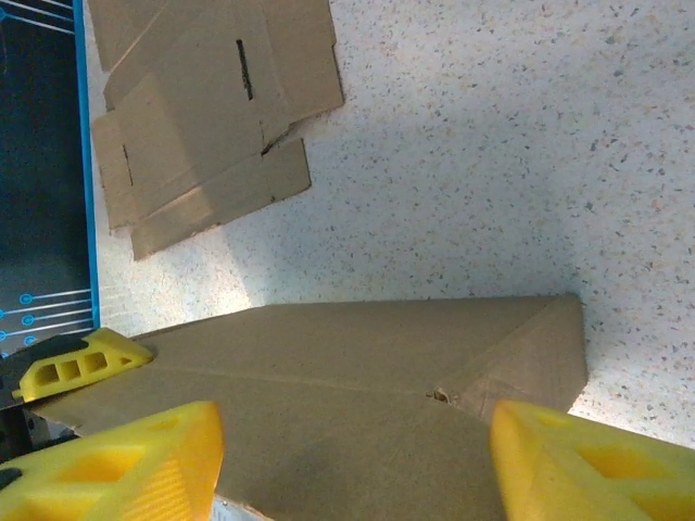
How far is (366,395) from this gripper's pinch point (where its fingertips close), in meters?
0.053

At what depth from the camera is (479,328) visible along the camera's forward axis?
0.641ft

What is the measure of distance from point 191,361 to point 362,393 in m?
0.125

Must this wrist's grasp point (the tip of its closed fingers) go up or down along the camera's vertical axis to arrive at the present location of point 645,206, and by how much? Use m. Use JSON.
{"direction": "up", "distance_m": 0.064}

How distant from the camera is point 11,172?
2.119 ft

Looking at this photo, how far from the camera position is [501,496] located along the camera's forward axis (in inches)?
3.56

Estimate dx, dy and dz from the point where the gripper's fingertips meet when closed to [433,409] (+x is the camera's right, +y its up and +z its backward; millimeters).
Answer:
(24, -9, -34)

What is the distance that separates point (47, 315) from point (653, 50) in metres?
0.855

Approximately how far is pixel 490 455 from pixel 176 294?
1.643 feet

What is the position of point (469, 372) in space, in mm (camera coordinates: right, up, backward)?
(41, -36, -143)

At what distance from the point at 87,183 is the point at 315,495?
0.783 metres

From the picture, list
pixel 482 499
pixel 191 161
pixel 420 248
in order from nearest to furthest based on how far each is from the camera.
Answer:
pixel 482 499
pixel 420 248
pixel 191 161

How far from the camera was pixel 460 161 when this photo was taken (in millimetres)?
274

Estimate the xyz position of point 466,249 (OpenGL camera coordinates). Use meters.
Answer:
(0.077, 0.010, -0.278)

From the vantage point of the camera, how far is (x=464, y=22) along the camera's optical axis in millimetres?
262

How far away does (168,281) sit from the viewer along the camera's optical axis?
21.46 inches

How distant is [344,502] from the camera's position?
9.6 cm

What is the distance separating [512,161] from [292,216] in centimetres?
19.6

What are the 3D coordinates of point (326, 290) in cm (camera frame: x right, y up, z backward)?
(-1.9, -2.2, -36.5)

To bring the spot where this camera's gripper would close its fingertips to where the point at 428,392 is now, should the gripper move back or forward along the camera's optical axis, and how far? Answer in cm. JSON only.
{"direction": "forward", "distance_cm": 4.4}

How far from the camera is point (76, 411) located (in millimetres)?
192

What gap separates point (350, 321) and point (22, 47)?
71.6 cm

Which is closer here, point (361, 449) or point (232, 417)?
point (361, 449)

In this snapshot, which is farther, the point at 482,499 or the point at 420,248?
the point at 420,248

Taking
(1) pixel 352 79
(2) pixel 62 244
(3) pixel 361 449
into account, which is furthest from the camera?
(2) pixel 62 244

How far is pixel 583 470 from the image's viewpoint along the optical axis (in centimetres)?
6.2

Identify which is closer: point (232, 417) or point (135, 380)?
point (232, 417)
